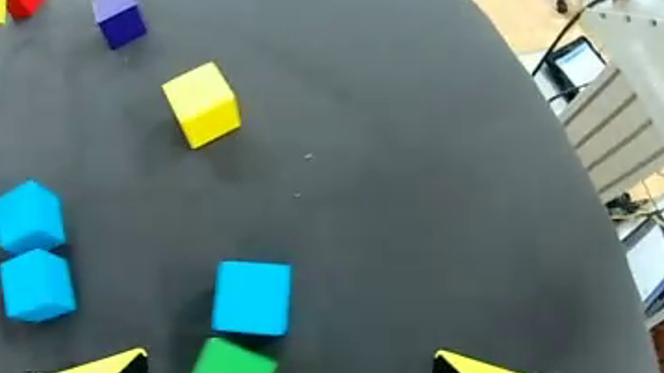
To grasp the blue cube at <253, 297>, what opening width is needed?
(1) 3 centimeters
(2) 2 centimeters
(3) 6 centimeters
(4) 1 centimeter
1
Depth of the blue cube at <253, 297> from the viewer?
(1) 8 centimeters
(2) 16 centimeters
2
